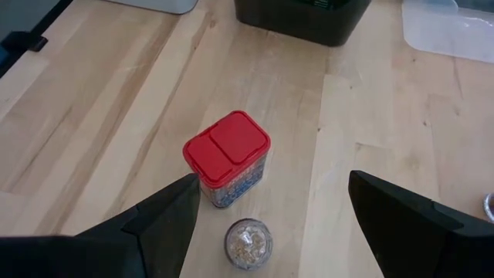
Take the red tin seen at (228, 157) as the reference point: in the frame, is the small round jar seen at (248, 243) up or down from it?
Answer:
down
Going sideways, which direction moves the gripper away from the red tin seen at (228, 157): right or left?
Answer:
right
